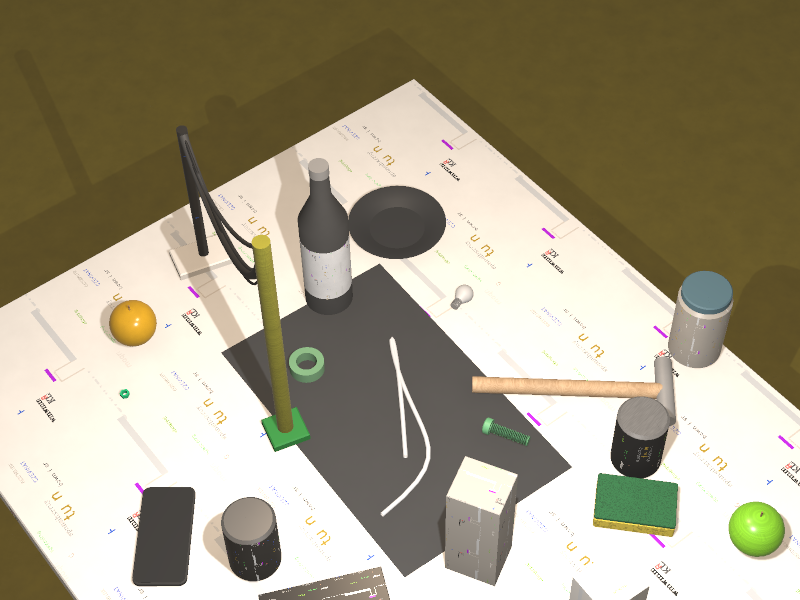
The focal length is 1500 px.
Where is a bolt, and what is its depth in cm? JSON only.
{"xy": [504, 432], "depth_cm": 221.4}
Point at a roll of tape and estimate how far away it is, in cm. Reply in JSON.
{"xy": [308, 373], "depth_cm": 228.4}
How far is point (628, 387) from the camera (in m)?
2.252
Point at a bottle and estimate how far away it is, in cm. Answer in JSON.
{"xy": [324, 245], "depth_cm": 224.7}
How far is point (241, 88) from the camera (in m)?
4.060
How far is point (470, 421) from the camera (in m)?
2.248
